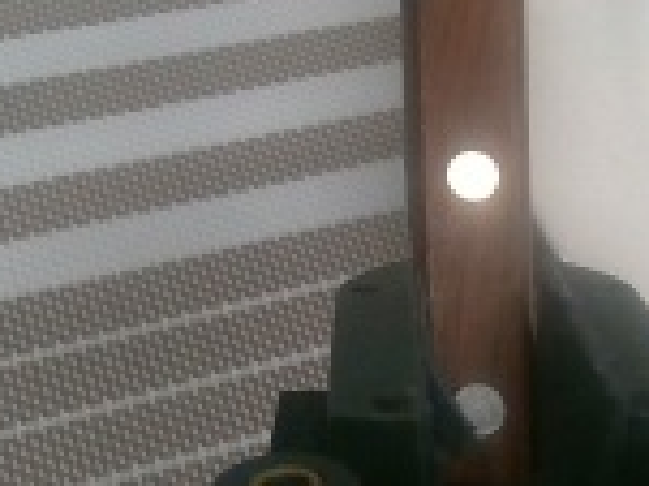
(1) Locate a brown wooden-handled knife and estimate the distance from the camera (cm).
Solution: (462, 92), 10.0 centimetres
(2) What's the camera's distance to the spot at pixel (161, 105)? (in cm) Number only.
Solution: 19.6
